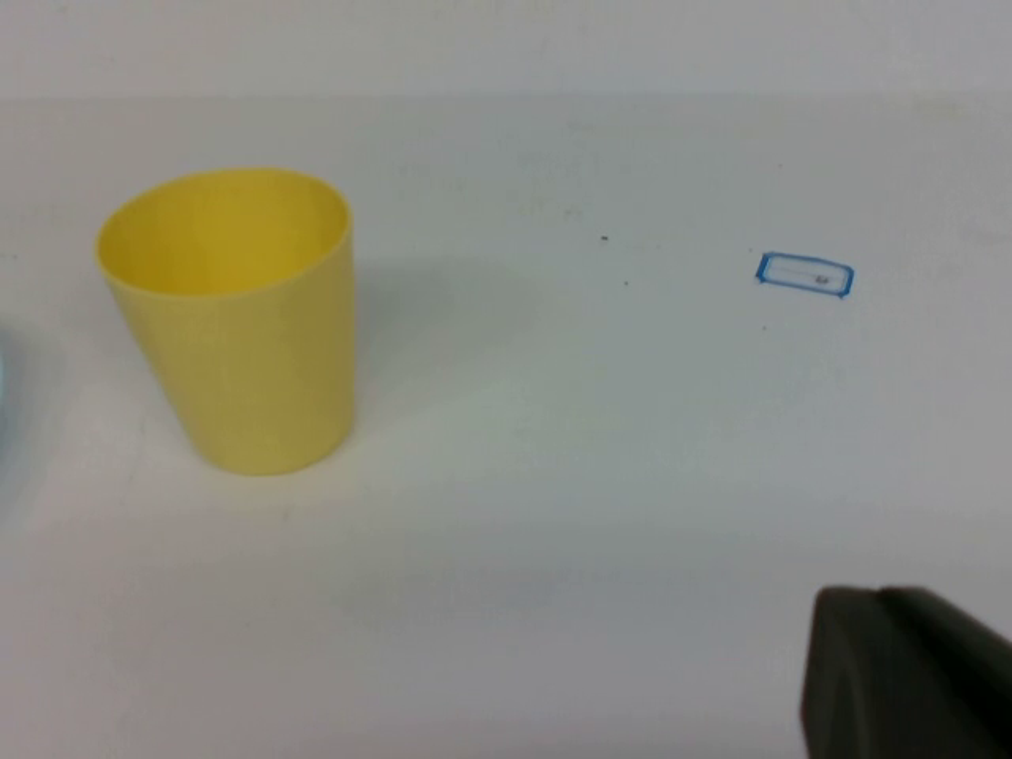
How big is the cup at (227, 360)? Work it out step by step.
True span ~ 10.2 cm
Edges: (222, 172), (230, 471)
Apparent span = sqrt((230 - 222)**2 + (471 - 172)**2) = 299 px
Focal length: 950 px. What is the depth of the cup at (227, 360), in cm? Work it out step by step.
Depth = focal length * true span / apparent span = 950 * 10.2 / 299 = 32.4 cm
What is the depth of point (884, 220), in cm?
41.2
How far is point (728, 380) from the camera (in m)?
0.34
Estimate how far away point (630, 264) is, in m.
0.40
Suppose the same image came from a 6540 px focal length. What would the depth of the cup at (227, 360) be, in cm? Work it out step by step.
Depth = focal length * true span / apparent span = 6540 * 10.2 / 299 = 223.1 cm
